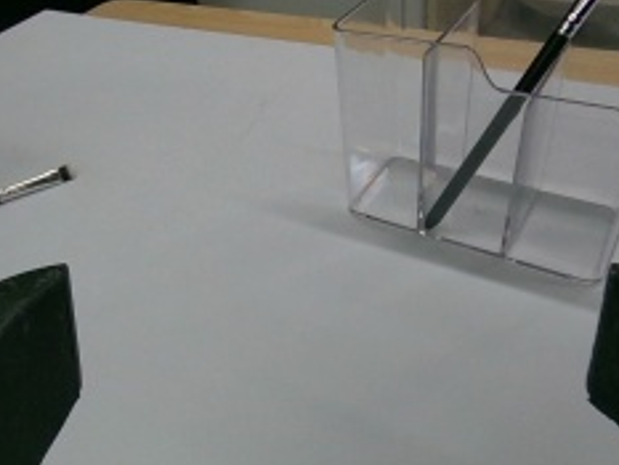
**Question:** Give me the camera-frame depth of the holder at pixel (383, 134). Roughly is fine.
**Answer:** Around 10 in.

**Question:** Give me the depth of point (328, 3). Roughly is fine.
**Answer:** Around 63 in.

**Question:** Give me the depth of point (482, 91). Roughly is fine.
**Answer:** Around 9 in.

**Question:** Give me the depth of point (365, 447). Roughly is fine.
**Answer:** Around 8 in.

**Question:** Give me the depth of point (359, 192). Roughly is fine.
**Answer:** Around 12 in.

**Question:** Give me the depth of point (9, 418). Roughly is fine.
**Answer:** Around 3 in.

